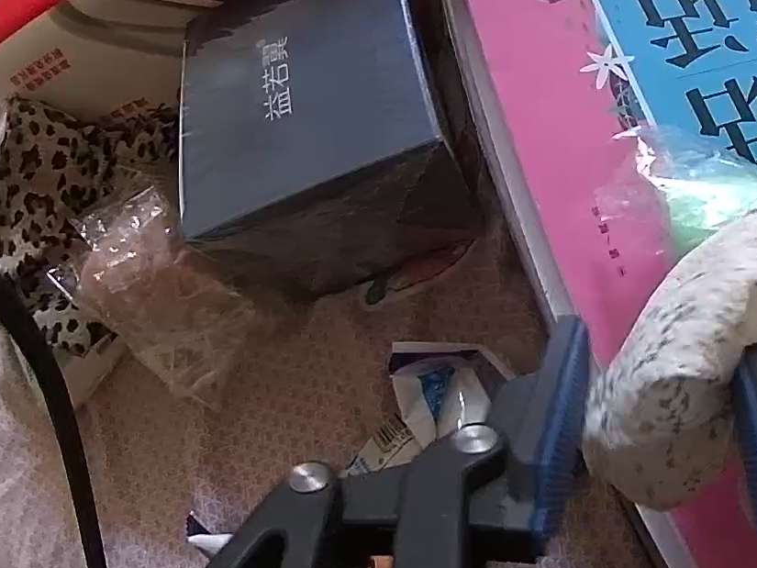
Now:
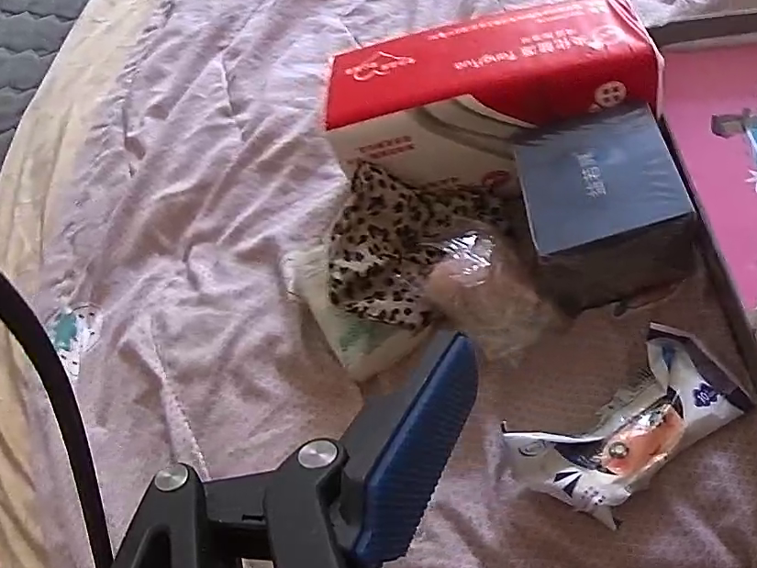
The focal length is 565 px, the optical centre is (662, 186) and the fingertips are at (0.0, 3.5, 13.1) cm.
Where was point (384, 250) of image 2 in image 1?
[46, 230]
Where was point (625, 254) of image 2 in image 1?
[336, 219]
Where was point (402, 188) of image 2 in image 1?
[64, 130]
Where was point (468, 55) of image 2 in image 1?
out of view
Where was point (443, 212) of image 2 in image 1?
[126, 155]
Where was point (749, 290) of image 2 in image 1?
[577, 263]
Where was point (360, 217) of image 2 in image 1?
[11, 184]
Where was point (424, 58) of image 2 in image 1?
out of view
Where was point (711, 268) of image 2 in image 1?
[509, 226]
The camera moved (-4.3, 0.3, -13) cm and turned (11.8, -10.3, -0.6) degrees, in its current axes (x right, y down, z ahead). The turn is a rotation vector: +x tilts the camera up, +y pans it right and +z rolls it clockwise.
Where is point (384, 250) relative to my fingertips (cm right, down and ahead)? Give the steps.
Match in image 1: (46, 230)
Lens distortion: too large to triangulate
Depth by eye ≈ 25.9 cm
Right of the camera ≈ -14.0 cm
Down from the camera ≈ 3.2 cm
From the fingertips = (right, down, depth) - fingertips = (-14.0, 3.2, 25.9) - (0.0, 3.5, 13.1) = (-14.0, -0.3, 12.8) cm
Between the fingers? no
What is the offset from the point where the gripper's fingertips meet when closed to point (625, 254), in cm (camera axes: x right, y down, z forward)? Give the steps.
Match in image 1: (336, 219)
Lens distortion: too large to triangulate
Depth by eye ≈ 26.6 cm
Right of the camera = (x - centre x) * depth / focal length = (625 - 662) * 26.6 / 565 = -1.7 cm
Down from the camera = (y - centre y) * depth / focal length = (254 - 186) * 26.6 / 565 = 3.2 cm
From the fingertips = (right, down, depth) - fingertips = (-1.7, 3.2, 26.6) - (0.0, 3.5, 13.1) = (-1.7, -0.3, 13.5) cm
Between the fingers? no
